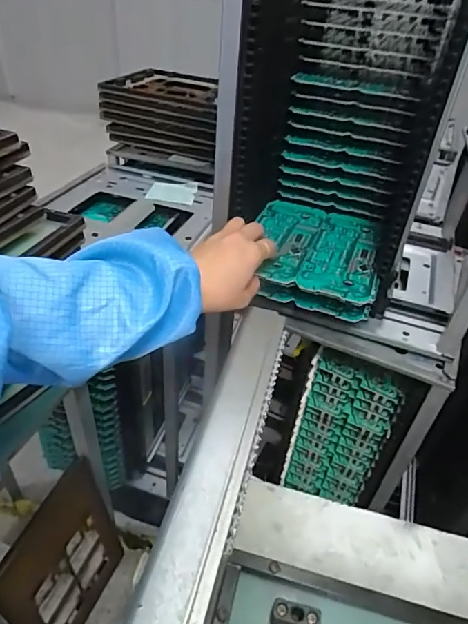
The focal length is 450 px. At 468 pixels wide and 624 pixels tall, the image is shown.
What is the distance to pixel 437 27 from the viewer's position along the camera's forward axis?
53.5cm

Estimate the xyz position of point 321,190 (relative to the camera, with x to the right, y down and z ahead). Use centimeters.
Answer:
(12.9, -17.8, 66.5)

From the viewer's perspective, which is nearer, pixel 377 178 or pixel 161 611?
pixel 161 611

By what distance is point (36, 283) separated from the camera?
339 millimetres

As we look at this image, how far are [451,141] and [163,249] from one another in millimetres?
1267

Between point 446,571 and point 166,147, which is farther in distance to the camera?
point 166,147

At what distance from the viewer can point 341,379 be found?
0.633 meters

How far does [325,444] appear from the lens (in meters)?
0.714

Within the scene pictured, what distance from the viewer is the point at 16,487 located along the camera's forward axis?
3.764 ft

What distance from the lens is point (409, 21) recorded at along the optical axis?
54.2cm

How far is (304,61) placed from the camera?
1.919 ft

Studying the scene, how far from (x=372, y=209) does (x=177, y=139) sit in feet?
1.789

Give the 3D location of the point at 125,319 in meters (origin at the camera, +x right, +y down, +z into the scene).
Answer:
(-0.090, 0.006, 0.374)

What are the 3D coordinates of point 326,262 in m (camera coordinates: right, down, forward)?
(0.111, -0.060, 0.545)

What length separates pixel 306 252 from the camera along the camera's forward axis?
56.0 centimetres

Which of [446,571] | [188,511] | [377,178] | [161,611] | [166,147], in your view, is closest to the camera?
[161,611]

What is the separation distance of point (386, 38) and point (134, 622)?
0.647 meters

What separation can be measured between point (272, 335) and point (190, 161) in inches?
25.77

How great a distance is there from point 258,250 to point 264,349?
0.104 meters

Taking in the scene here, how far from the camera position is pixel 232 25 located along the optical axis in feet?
1.542

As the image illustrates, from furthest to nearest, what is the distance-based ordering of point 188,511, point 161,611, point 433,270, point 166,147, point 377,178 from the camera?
point 166,147 > point 433,270 > point 377,178 > point 188,511 > point 161,611

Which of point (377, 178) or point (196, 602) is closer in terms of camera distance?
point (196, 602)

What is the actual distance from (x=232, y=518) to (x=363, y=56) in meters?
0.555
